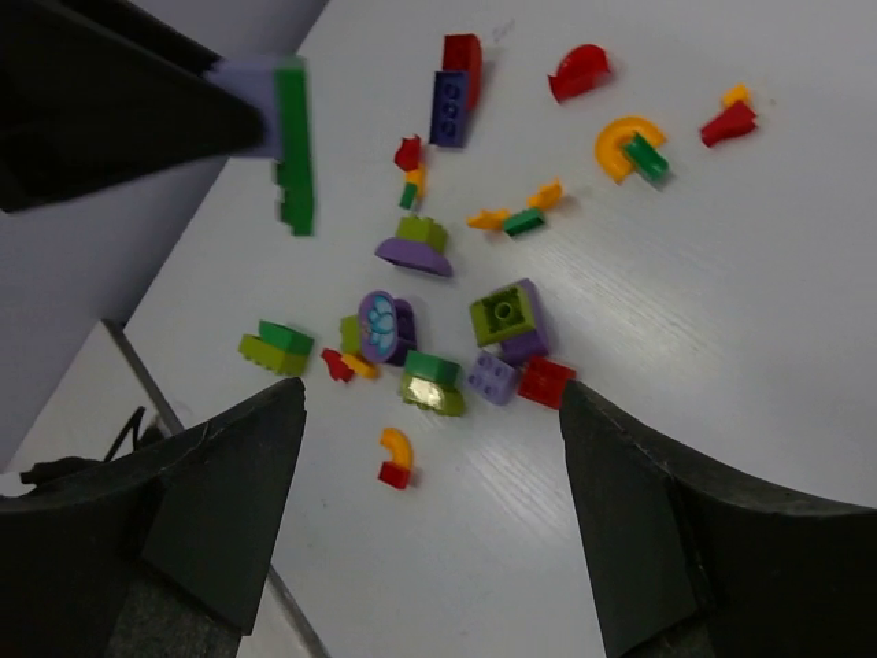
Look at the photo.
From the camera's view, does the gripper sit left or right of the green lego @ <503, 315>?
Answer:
left
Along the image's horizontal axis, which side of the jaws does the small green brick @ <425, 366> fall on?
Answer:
left
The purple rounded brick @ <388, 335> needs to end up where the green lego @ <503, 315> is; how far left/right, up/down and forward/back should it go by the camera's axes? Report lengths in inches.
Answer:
right 3.6 inches, up 0.6 inches and back 1.9 inches
